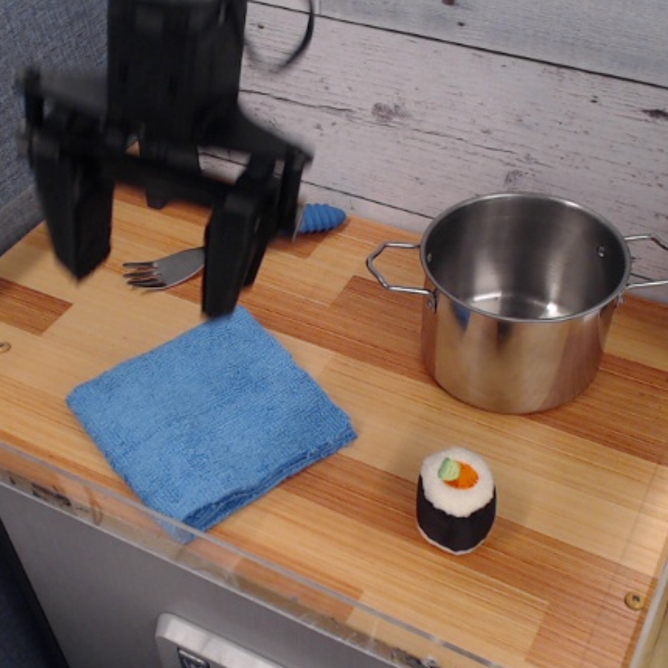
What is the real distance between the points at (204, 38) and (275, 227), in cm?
6.3
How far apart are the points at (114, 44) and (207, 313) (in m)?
0.094
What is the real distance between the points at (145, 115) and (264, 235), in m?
0.056
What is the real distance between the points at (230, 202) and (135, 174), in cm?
3.8
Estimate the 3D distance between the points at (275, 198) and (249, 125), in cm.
2.5
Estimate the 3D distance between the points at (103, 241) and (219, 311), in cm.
6.0
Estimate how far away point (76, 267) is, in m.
0.340
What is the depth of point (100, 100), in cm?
30.9
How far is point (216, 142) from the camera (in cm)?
29.8
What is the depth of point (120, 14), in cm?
27.8
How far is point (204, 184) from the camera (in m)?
0.313
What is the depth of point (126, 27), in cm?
28.0
